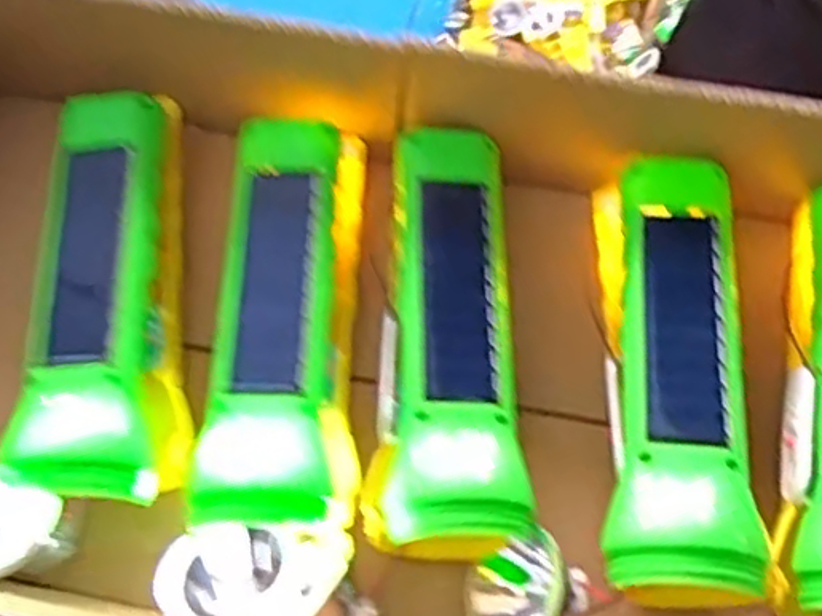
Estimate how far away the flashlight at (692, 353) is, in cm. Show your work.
Opposite edges: (675, 158), (686, 607)
True size ≈ 16.6 cm
Size in the image = √((686 − 675)² + (607 − 158)²) = 449 px
Focal length ≈ 940 px
Depth = focal length × true size / size in the image = 940 × 16.6 / 449 = 34.8 cm
